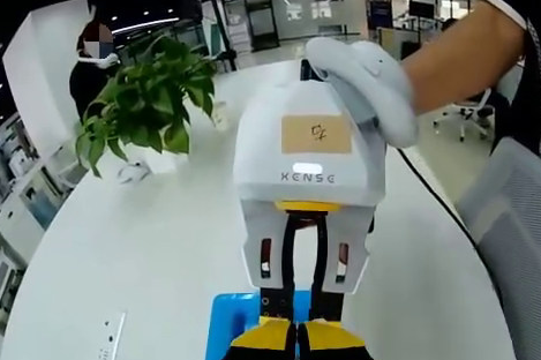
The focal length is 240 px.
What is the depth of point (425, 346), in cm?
22.8
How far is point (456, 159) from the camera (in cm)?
157.3
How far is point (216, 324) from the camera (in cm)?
24.1
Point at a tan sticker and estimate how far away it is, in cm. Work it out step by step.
Position in the image: (307, 133)
Edges: (282, 134), (351, 134)
Apparent size = 351 - 282 = 69 px
Physical size ≈ 2.5 cm
Distance from the camera = focal length × physical size / apparent size = 240 × 2.5 / 69 = 8.7 cm
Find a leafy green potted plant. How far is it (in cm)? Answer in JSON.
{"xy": [137, 110], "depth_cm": 39.0}
